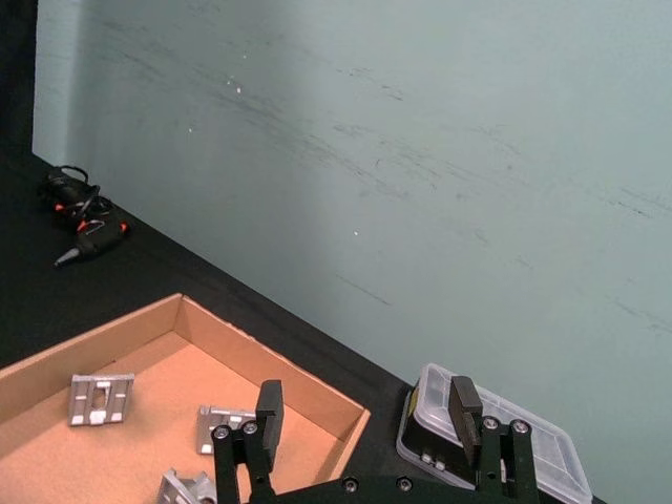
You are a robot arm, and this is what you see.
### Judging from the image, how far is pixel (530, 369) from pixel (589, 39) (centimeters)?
about 49.0 centimeters

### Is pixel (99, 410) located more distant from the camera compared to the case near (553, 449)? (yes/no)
no

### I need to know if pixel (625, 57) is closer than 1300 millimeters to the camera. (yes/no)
yes

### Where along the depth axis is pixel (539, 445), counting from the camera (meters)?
about 0.367 meters

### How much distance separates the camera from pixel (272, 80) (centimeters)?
about 73.9 centimeters

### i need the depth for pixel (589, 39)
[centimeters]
about 54.6 centimeters

